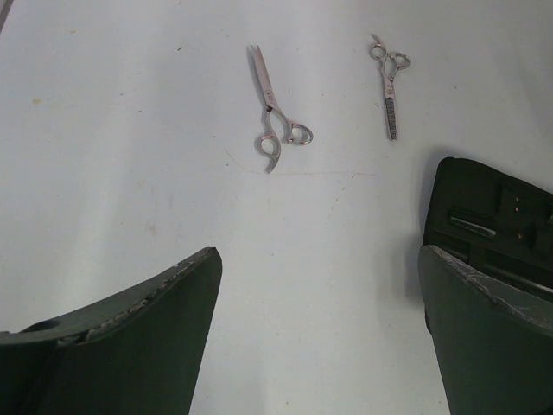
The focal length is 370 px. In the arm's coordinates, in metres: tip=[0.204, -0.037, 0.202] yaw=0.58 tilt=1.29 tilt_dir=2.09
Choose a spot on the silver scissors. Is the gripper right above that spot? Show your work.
Silver scissors: pixel (293, 127)
Where the gripper would land: (273, 319)
Offset right in the image: about 0.012 m
Offset up in the image: about 0.204 m
Image right, in the arm's axes = (cos(yaw), sin(yaw)) = (cos(0.58), sin(0.58)) = (0.836, 0.548)
Image up, in the arm's axes = (-sin(yaw), cos(yaw)) = (-0.548, 0.836)
Move = offset right * image right + offset up * image up = 0.012 * (0.836, 0.548) + 0.204 * (-0.548, 0.836) = (-0.102, 0.177) m
Goal = tip + move = (0.204, -0.037) + (-0.102, 0.177) = (0.102, 0.140) m
Length of the move = sqrt((-0.102)^2 + 0.177^2) = 0.204 m
Lined up (within 0.02 m)? 0.204 >= 0.02, so no
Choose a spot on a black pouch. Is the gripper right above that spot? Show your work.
Black pouch: pixel (531, 238)
Where the gripper would land: (273, 319)
Offset right in the image: about 0.282 m
Offset up in the image: about 0.094 m
Image right, in the arm's axes = (cos(yaw), sin(yaw)) = (cos(0.58), sin(0.58)) = (0.836, 0.548)
Image up, in the arm's axes = (-sin(yaw), cos(yaw)) = (-0.548, 0.836)
Move = offset right * image right + offset up * image up = 0.282 * (0.836, 0.548) + 0.094 * (-0.548, 0.836) = (0.184, 0.233) m
Goal = tip + move = (0.204, -0.037) + (0.184, 0.233) = (0.388, 0.196) m
Length of the move = sqrt(0.184^2 + 0.233^2) = 0.297 m
Lined up (within 0.02 m)? 0.297 >= 0.02, so no
